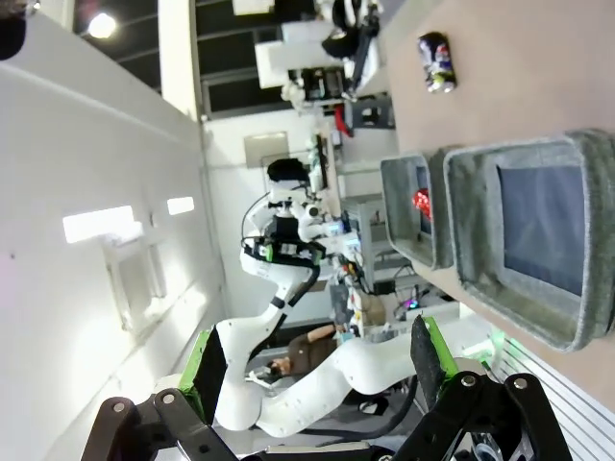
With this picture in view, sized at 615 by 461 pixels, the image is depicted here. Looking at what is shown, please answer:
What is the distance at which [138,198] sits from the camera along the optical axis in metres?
3.111

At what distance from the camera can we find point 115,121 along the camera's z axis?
107.91 inches

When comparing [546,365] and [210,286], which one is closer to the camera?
[546,365]

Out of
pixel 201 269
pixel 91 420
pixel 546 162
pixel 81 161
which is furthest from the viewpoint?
pixel 201 269

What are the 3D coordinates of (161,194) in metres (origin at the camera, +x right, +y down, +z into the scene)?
(-1.590, -0.539, 3.690)

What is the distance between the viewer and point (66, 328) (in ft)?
5.565

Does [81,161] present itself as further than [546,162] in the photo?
Yes

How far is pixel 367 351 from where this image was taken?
31.35 inches

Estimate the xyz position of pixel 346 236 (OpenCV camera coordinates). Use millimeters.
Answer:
(277, -40, 2329)

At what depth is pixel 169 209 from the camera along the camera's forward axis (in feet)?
12.728

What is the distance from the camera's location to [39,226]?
162.9 centimetres

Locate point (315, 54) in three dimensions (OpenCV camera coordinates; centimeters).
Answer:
(14.9, -256.6, 432.9)

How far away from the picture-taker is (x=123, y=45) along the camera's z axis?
4.508 meters

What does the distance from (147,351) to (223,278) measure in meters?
3.136

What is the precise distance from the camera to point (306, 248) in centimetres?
75.9

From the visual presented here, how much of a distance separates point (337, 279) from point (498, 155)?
261.3cm

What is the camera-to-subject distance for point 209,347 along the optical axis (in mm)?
130

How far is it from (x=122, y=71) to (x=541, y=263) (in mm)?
3688

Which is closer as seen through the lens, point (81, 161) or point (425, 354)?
point (425, 354)

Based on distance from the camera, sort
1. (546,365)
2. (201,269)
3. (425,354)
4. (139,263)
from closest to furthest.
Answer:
(425,354), (546,365), (139,263), (201,269)

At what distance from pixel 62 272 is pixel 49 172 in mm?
633

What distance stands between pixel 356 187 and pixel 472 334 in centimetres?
179.5

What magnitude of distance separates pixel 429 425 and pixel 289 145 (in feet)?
18.580
